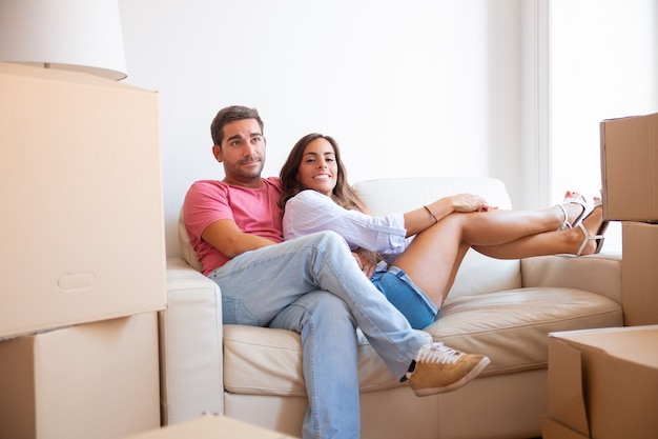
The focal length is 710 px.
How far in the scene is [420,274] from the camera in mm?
2051

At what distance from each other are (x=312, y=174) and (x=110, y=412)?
106 cm

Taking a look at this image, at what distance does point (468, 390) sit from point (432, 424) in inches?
5.4

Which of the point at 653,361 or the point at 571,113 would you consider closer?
the point at 653,361

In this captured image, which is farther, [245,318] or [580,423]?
[245,318]

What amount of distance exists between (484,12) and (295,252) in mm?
1828

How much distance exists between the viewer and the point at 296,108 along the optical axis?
8.75 ft

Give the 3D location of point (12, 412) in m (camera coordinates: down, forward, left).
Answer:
(0.39, 1.47, 0.65)

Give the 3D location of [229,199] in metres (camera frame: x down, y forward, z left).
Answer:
(-0.06, 2.19, 0.30)

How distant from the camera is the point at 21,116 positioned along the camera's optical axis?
3.92ft

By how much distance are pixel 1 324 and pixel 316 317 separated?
2.44 feet

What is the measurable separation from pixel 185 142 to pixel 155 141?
110 cm

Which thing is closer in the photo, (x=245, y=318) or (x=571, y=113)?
(x=245, y=318)

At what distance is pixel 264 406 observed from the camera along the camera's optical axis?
1.69 meters

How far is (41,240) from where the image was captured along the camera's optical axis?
1.23m

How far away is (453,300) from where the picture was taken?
233 centimetres

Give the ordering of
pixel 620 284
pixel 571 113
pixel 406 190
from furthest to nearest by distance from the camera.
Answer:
1. pixel 571 113
2. pixel 406 190
3. pixel 620 284

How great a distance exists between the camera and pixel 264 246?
6.48 ft

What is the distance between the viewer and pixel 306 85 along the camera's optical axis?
269 centimetres

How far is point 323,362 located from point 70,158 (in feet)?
2.45

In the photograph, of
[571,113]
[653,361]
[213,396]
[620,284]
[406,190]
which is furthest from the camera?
[571,113]

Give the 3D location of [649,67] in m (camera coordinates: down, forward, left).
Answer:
(-0.69, 3.26, -1.46)

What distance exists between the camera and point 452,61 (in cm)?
305
